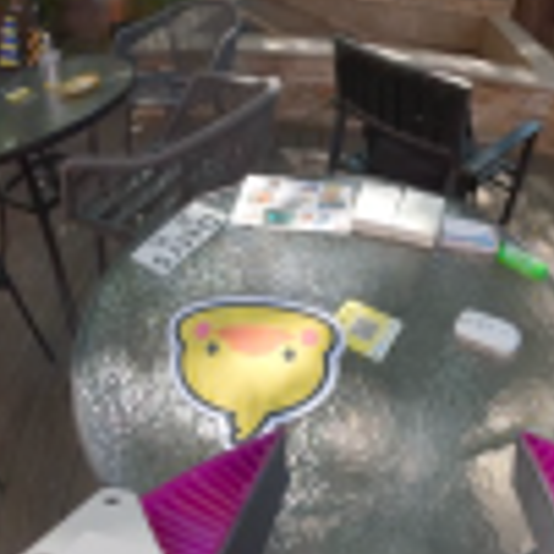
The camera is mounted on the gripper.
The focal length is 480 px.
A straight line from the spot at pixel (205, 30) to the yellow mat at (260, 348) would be 252.8 cm long.
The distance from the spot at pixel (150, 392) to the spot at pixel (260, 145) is 83.0 cm.
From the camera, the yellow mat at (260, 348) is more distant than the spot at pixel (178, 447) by 10.5 cm.
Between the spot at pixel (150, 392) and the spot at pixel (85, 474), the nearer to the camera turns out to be the spot at pixel (150, 392).
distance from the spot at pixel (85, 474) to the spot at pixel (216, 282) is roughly 89.1 cm
